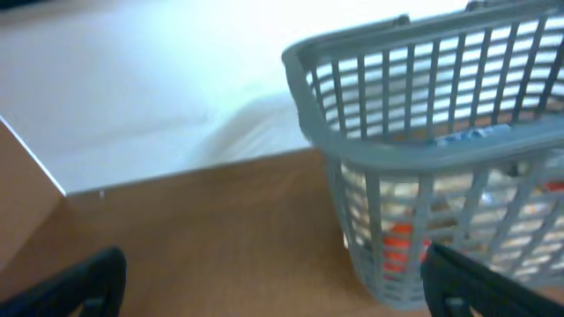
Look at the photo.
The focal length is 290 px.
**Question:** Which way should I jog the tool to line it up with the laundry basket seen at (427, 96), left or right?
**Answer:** right

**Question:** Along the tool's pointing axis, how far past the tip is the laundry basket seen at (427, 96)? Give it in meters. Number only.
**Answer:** 0.366

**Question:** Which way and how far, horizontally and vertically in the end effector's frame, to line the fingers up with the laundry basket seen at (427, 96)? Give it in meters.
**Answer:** right by 0.222; down by 0.034

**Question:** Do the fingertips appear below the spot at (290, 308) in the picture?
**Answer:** no

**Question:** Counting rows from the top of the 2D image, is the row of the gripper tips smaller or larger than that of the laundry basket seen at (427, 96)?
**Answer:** larger

